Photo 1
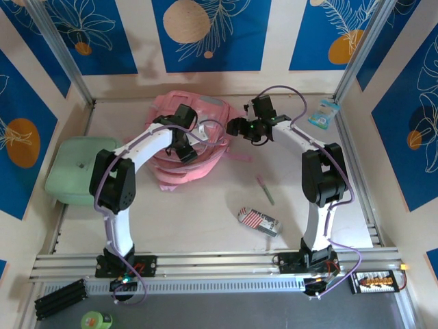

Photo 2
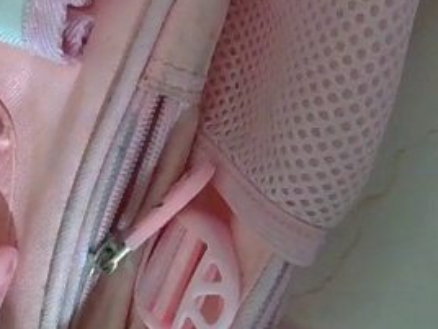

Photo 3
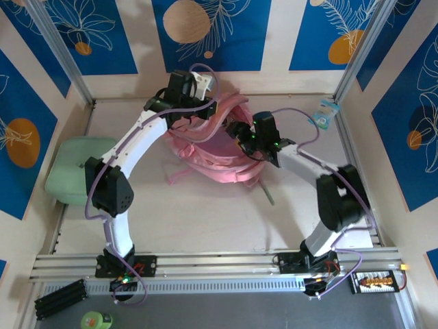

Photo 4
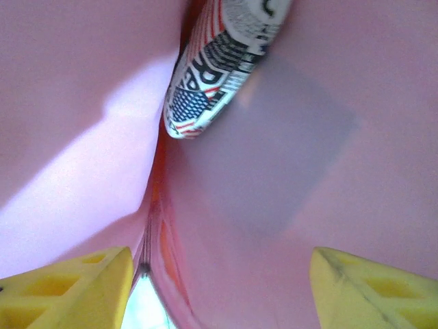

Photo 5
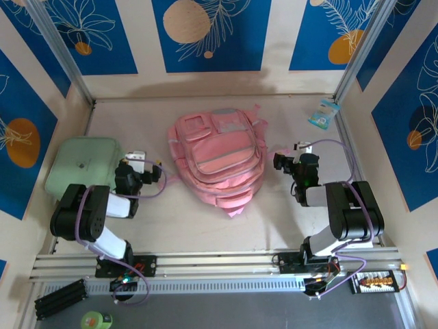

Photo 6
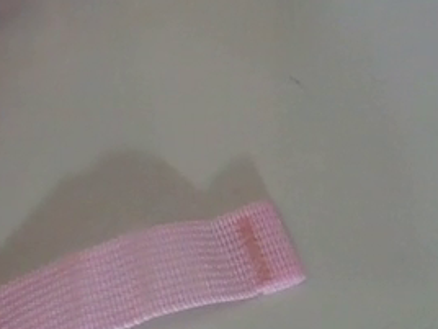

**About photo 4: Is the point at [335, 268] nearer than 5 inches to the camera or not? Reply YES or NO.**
YES.

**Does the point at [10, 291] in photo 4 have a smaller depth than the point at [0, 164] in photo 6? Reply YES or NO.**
YES.

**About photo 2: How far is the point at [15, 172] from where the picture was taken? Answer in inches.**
7.1

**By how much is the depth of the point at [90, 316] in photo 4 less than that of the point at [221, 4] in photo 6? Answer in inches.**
6.7

